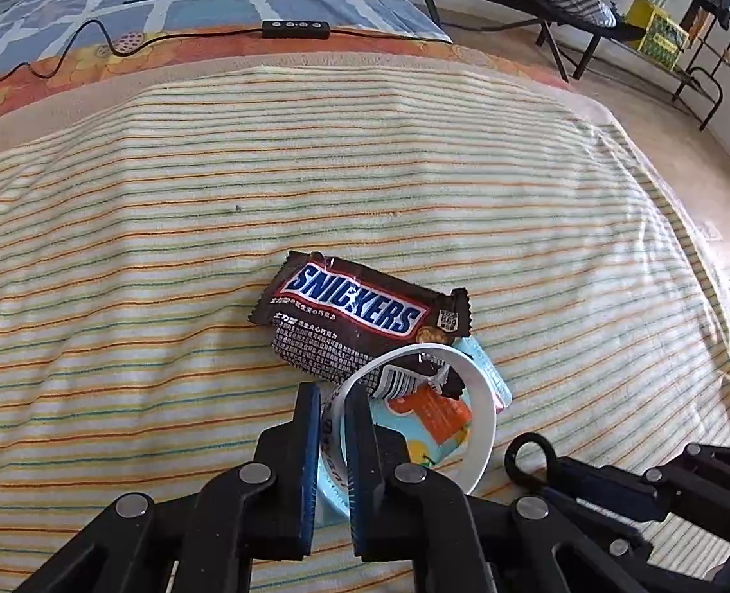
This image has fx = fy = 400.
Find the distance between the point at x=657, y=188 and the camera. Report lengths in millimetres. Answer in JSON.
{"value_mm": 320}
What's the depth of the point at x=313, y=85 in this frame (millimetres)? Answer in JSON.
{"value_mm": 246}
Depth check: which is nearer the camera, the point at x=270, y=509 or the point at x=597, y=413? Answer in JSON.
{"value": "point at x=270, y=509"}
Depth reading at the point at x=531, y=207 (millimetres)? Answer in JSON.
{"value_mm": 236}
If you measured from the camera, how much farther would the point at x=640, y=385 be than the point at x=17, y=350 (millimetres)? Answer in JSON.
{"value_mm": 67}
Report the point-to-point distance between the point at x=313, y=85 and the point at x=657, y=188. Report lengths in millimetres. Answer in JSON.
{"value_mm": 352}
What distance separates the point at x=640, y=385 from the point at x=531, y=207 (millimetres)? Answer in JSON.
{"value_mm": 132}
